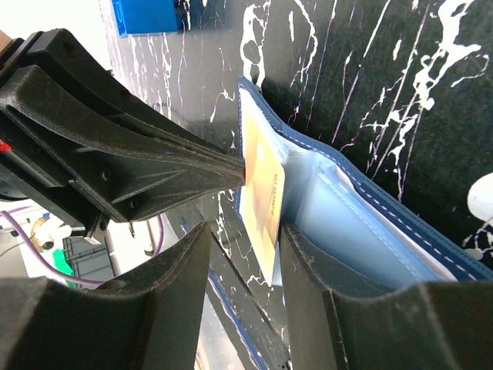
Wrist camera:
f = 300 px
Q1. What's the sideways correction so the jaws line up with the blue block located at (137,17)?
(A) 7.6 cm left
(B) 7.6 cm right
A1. A

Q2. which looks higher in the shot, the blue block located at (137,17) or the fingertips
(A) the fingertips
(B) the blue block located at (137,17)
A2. B

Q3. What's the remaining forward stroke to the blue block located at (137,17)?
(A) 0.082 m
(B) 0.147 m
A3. B

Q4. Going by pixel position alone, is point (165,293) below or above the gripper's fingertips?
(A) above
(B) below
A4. B

